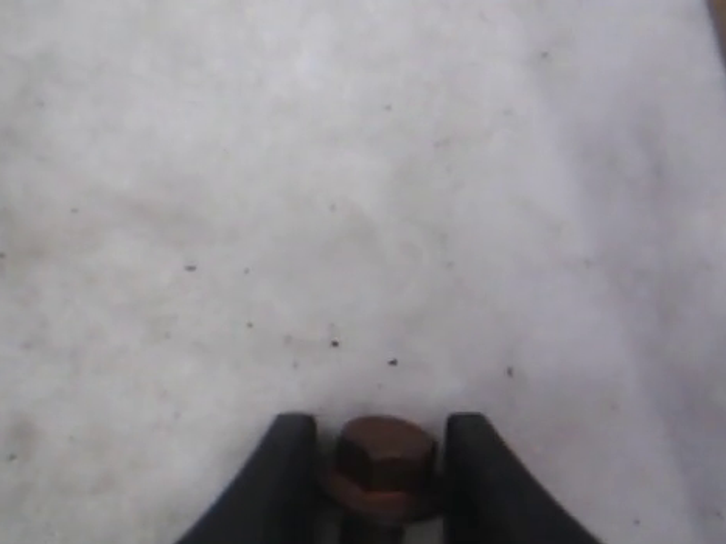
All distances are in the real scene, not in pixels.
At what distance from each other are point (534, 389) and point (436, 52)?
57 mm

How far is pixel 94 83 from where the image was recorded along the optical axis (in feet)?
0.377

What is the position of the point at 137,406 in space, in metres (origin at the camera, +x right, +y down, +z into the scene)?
(-0.035, 0.021, 0.121)

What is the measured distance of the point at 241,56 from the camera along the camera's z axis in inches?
4.57

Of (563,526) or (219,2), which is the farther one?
(219,2)

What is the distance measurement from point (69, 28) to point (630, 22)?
0.086 meters

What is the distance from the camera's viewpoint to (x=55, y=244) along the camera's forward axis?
0.117m

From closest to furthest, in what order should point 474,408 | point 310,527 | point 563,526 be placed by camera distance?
point 563,526 → point 310,527 → point 474,408

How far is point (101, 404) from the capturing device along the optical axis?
12.1 cm

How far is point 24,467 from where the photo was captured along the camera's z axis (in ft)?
0.398

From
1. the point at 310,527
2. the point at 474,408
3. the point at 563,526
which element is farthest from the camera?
the point at 474,408

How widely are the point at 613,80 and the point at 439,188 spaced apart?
0.033 m

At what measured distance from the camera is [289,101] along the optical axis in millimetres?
117

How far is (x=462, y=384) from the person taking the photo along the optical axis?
0.125 metres

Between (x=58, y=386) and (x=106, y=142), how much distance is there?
38 mm

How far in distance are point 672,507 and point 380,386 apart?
2.18 inches

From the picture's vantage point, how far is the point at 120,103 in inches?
4.55

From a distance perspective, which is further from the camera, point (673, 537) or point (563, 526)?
point (673, 537)

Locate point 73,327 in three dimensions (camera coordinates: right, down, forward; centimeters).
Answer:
(-4.4, 0.8, 11.9)

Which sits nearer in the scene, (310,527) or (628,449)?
(310,527)

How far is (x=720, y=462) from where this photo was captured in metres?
0.131

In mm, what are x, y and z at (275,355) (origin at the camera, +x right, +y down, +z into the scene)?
(-14, 13, 122)

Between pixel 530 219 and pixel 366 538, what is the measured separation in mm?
56
